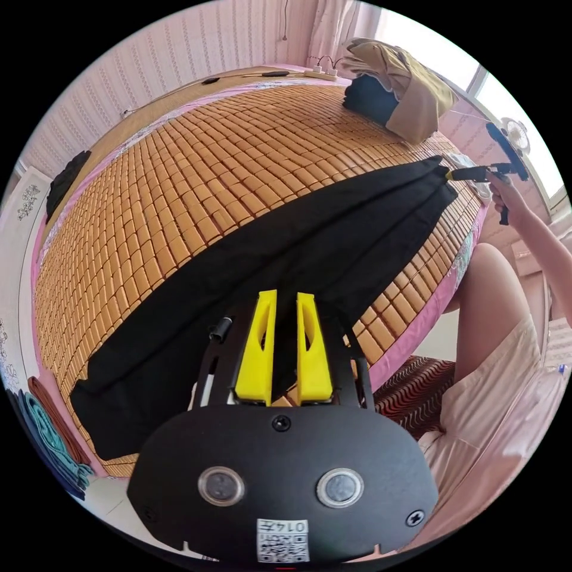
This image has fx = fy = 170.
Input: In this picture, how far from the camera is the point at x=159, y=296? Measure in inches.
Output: 7.3 inches
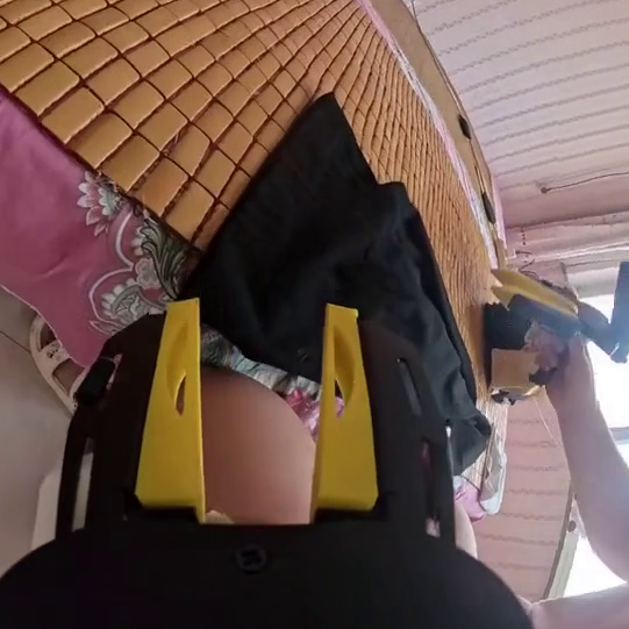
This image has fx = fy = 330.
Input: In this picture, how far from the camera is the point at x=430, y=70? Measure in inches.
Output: 46.5 inches
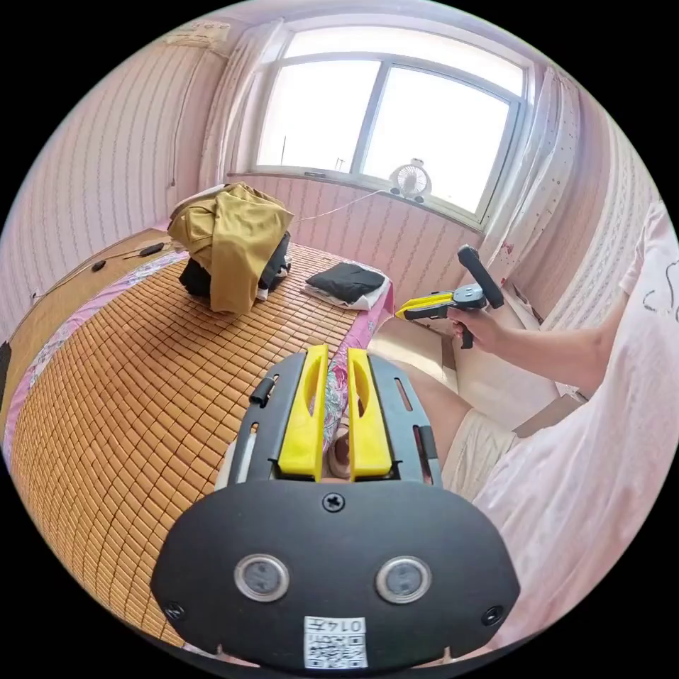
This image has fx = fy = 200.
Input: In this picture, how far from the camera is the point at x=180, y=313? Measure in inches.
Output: 20.3 inches
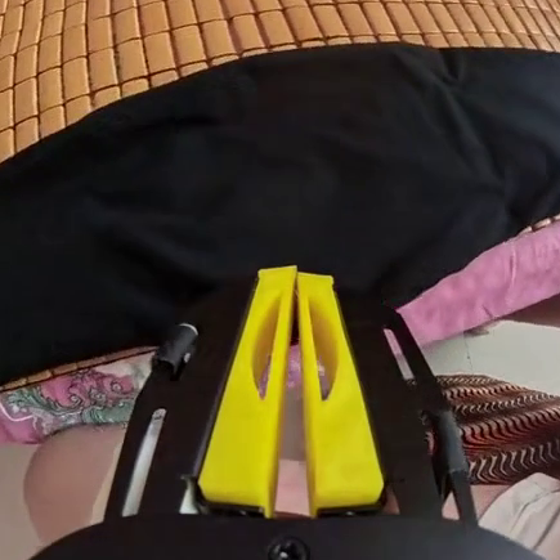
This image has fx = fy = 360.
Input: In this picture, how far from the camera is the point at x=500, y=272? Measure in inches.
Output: 10.8 inches
